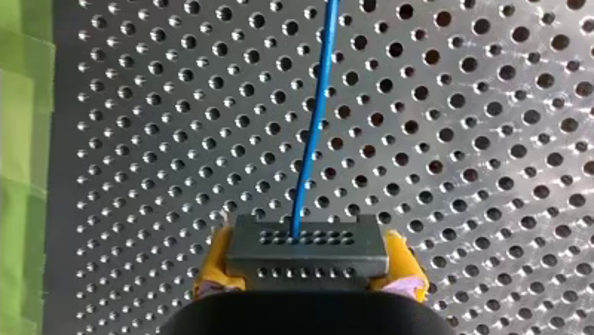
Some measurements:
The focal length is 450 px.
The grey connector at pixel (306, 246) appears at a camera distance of 119 millimetres.
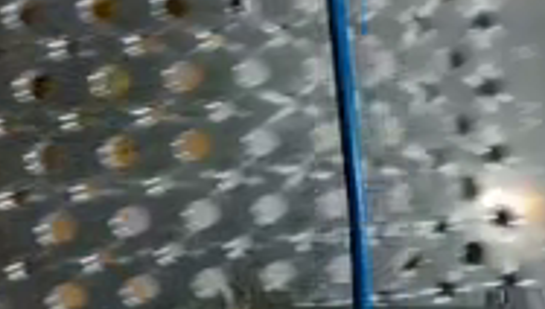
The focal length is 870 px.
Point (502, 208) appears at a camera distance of 261 millimetres.
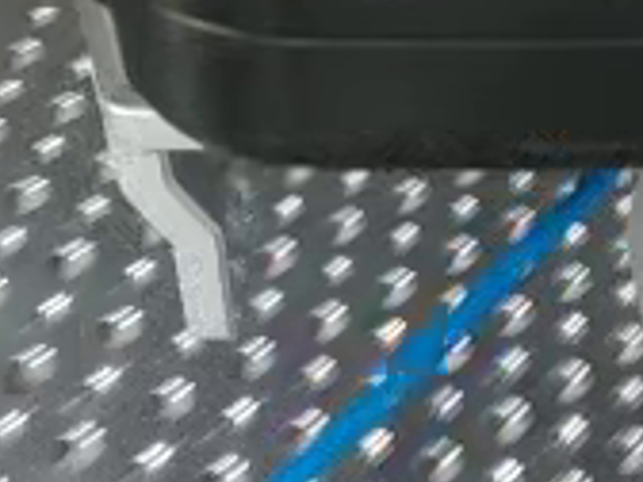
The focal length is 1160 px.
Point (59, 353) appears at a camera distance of 235 millimetres.
